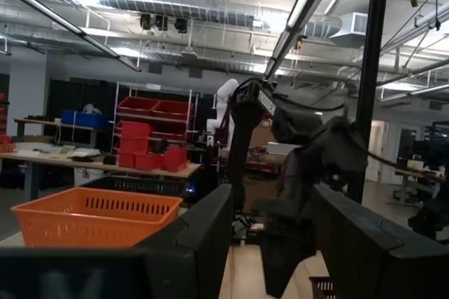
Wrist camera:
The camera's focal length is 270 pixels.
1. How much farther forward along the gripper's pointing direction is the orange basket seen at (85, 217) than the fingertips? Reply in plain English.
To be level with the orange basket seen at (85, 217), the gripper must still advance 18.1 cm.
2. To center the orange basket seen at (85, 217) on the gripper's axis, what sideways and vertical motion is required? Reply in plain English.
In the tool frame, pointing the fingers straight at the orange basket seen at (85, 217) calls for a shift of 21.3 cm left and 13.0 cm down.
